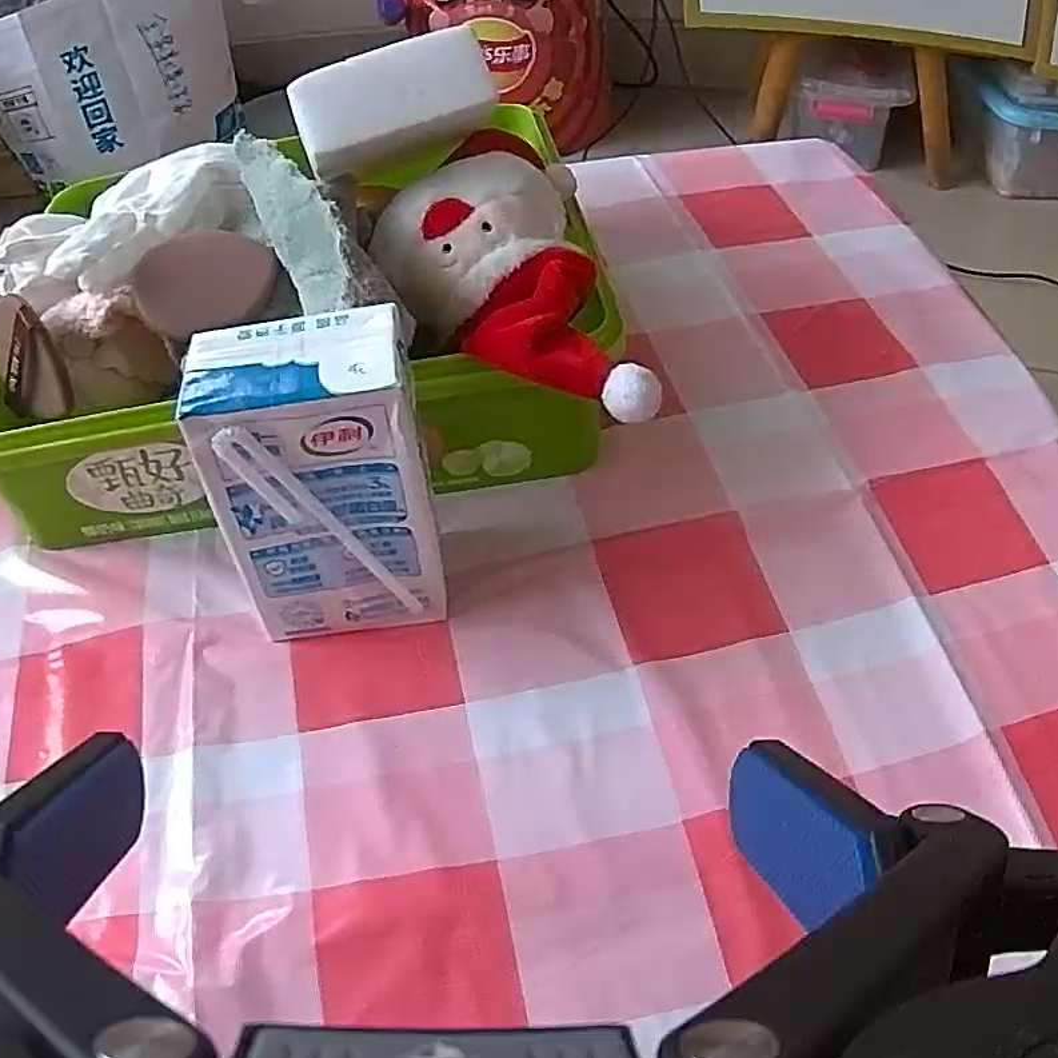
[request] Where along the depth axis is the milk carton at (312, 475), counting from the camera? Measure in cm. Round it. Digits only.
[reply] 29
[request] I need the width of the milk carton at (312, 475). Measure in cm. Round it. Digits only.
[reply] 7
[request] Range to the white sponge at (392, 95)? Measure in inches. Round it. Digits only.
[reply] 13
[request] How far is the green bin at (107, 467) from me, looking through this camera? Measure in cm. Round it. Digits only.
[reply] 36
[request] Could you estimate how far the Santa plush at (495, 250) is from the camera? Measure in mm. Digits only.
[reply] 331
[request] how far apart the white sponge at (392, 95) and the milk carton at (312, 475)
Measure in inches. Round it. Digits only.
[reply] 5
